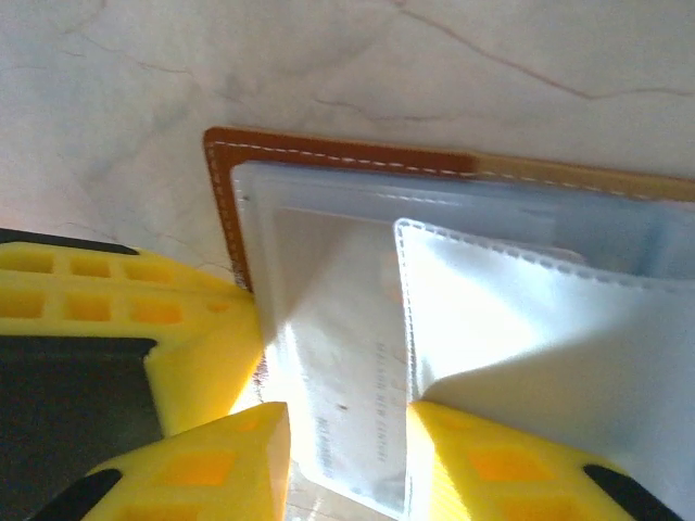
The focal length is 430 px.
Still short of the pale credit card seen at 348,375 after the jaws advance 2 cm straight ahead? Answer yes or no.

no

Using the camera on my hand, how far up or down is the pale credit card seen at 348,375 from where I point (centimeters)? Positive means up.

0.5

